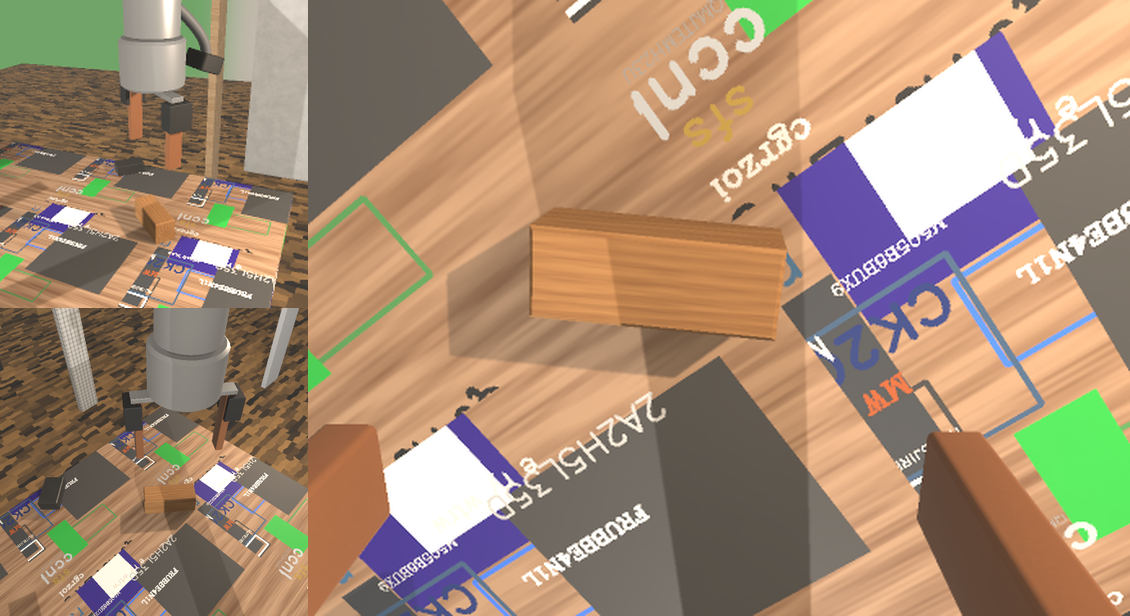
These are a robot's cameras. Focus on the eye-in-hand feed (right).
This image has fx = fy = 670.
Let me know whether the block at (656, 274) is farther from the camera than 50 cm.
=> no
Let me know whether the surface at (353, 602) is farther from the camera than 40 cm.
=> no
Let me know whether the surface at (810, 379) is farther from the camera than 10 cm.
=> yes
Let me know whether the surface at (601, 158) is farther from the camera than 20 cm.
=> yes
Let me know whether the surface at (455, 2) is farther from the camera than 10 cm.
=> yes
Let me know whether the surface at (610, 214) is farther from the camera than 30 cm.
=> no
